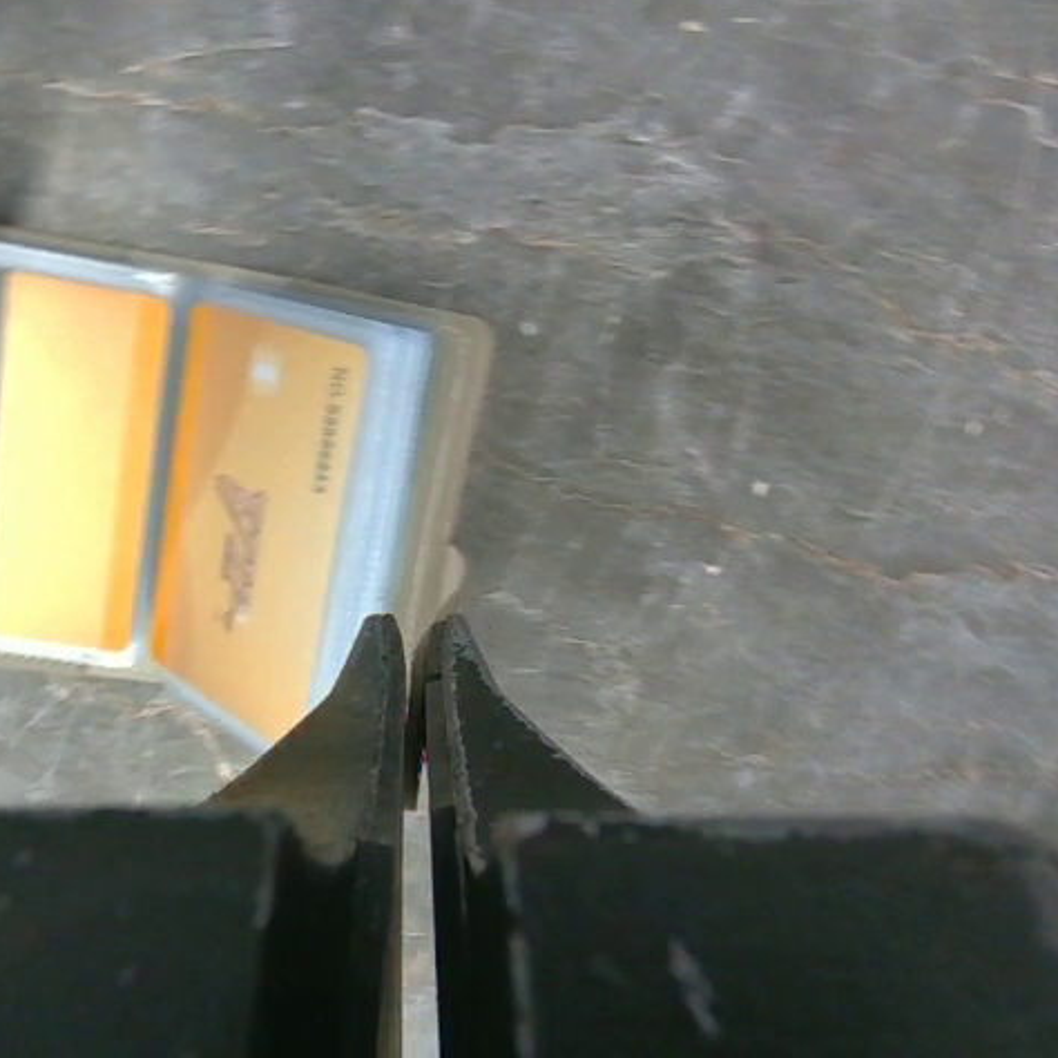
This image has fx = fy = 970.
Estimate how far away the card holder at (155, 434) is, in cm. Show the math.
Actual size ≈ 10.2 cm
Edges: (103, 672), (176, 261)
Apparent size = √((176 − 103)² + (672 − 261)²) = 417 px
Distance from the camera = focal length × actual size ÷ apparent size = 970 × 10.2 ÷ 417 = 23.7 cm
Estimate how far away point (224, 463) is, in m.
0.21
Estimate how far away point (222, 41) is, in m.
0.21
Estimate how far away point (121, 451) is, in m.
0.22
